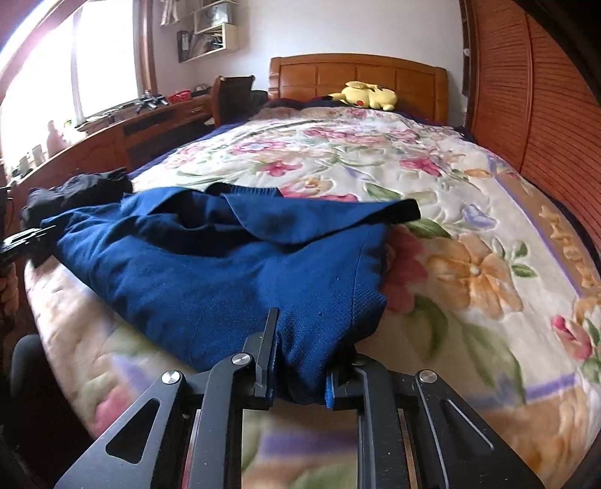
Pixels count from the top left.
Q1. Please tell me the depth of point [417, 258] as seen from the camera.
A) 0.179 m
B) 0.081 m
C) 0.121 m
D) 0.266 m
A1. D

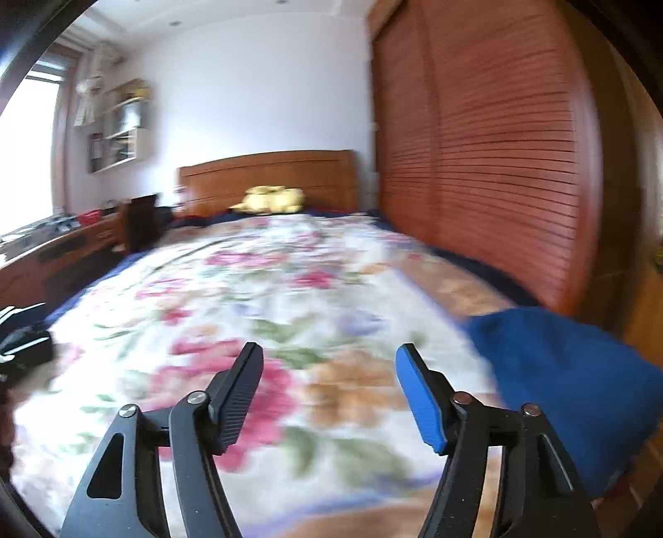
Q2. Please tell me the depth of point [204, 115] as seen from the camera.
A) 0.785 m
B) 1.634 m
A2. B

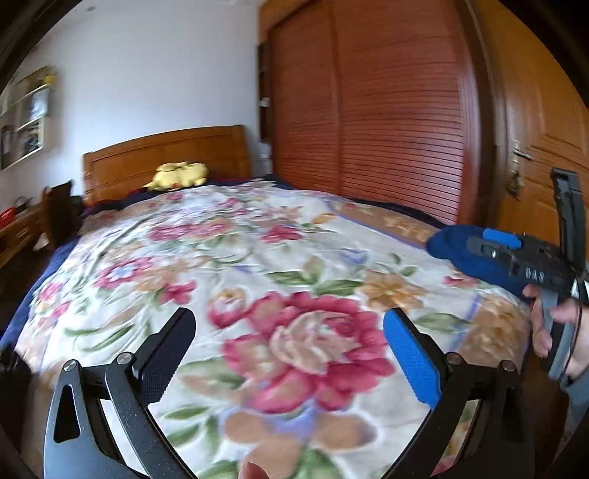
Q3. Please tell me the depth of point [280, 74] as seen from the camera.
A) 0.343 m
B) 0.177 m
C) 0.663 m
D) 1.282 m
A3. D

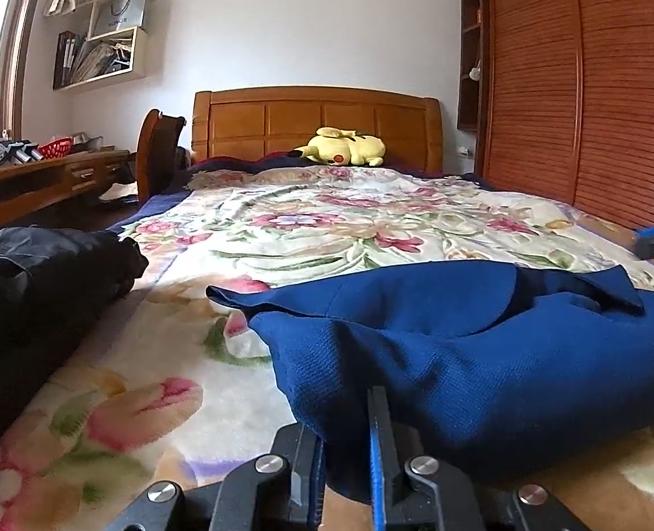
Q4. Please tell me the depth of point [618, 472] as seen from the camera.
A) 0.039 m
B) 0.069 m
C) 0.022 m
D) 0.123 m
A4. D

